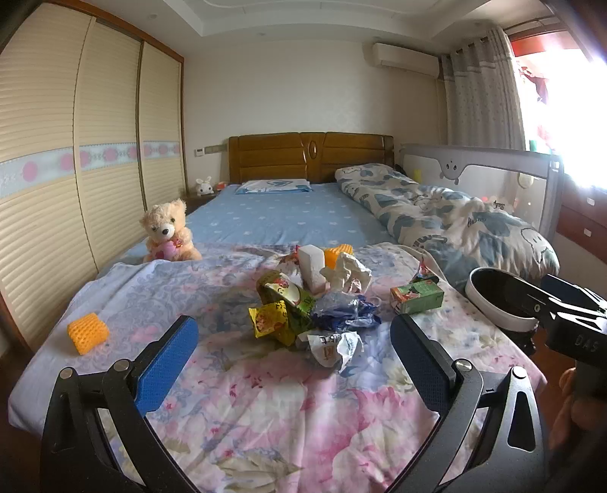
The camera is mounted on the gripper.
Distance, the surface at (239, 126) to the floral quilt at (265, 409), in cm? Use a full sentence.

The Euclidean distance from the surface at (239, 126) to the floral quilt at (265, 409) measures 257.9 centimeters.

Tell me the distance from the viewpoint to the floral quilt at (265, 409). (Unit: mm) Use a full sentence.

From the lens, the floral quilt at (265, 409) is about 205 millimeters away.

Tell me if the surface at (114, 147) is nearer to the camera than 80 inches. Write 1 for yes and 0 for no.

1

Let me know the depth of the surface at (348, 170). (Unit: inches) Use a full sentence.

In this image, the depth of the surface at (348, 170) is roughly 83.0 inches.

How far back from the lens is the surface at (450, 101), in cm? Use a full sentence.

In this image, the depth of the surface at (450, 101) is roughly 173.9 centimeters.

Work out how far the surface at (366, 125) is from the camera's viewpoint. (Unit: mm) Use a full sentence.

The range from the camera to the surface at (366, 125) is 2169 millimeters.

